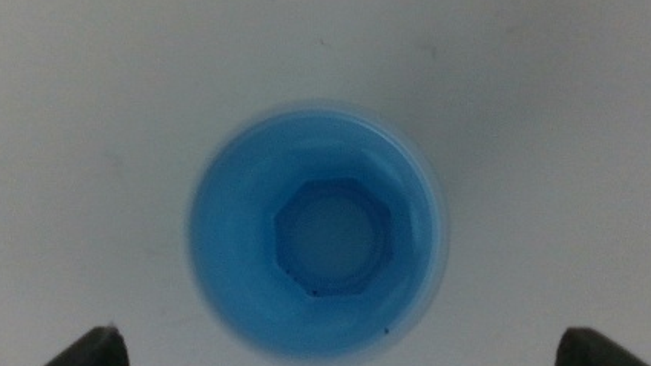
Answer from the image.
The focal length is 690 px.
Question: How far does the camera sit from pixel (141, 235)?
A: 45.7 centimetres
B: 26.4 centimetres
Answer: B: 26.4 centimetres

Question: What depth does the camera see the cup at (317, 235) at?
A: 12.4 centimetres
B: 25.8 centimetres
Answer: B: 25.8 centimetres

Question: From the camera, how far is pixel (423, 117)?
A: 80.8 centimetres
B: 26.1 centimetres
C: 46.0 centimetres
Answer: B: 26.1 centimetres

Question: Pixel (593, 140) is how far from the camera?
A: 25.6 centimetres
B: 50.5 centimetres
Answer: A: 25.6 centimetres

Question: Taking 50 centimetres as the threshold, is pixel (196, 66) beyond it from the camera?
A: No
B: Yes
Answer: A: No

